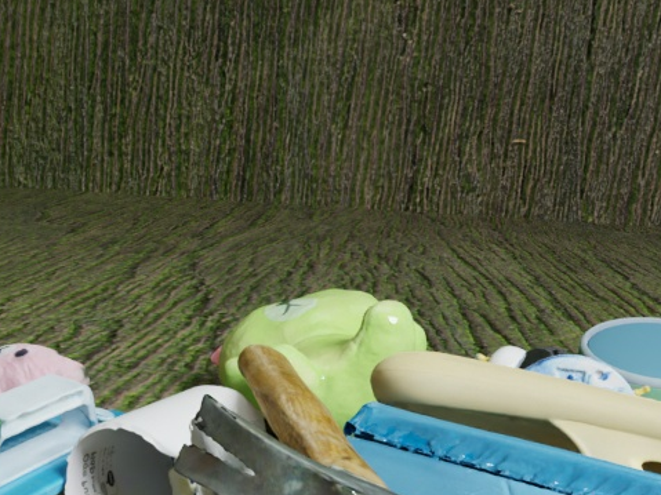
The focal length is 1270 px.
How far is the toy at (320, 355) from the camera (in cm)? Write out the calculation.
Edge pixels: (218, 349), (426, 349)
Real size ≈ 14.9 cm
Size in pixels = 426 − 218 = 208 px
Distance from the camera = focal length × real size / size in pixels = 1270 × 14.9 / 208 = 91.0 cm
